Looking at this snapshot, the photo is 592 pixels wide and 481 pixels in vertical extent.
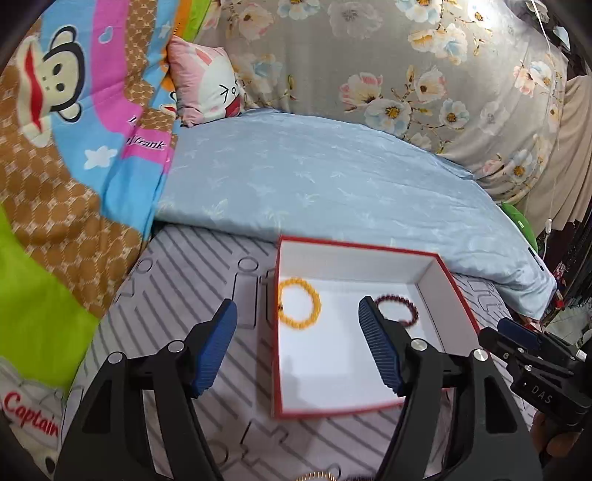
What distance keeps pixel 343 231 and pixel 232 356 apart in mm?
229

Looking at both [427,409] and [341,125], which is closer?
[427,409]

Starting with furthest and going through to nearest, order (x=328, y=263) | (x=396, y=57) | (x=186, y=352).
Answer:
(x=396, y=57), (x=328, y=263), (x=186, y=352)

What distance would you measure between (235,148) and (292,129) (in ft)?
1.107

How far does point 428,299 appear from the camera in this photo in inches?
11.36

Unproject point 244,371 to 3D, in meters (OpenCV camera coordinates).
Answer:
(-0.049, 0.125, 0.187)

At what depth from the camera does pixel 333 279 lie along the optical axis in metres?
0.298

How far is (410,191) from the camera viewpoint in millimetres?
531

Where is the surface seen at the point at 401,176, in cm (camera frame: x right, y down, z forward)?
(31.5, -19.3, 61.3)

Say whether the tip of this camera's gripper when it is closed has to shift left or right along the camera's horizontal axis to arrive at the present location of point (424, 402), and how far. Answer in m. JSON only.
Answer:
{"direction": "right", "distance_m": 0.037}

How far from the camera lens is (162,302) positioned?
22.1 centimetres

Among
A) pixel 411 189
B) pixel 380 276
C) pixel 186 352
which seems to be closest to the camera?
pixel 186 352

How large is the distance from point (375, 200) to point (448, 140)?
2.848 feet

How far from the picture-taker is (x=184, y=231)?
1.038 ft

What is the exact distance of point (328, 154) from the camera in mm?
600

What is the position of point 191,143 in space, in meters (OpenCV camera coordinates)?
(-0.267, -0.250, 0.502)

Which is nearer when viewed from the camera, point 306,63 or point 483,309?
point 483,309

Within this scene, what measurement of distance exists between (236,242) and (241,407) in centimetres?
22.2

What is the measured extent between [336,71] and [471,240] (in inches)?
32.55

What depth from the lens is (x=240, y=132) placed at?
24.50 inches

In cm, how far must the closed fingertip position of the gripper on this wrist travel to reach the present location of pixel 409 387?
8.4

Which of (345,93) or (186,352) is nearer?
(186,352)

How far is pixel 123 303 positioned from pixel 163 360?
0.211 meters

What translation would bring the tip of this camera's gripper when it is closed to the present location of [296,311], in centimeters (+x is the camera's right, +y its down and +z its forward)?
(0.0, 4.7, 12.1)

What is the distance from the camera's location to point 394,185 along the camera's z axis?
0.531 metres

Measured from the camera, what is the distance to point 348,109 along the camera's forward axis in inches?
35.07

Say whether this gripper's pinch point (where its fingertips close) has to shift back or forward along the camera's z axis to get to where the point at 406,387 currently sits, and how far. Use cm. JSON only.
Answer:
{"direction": "back", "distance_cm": 7.2}
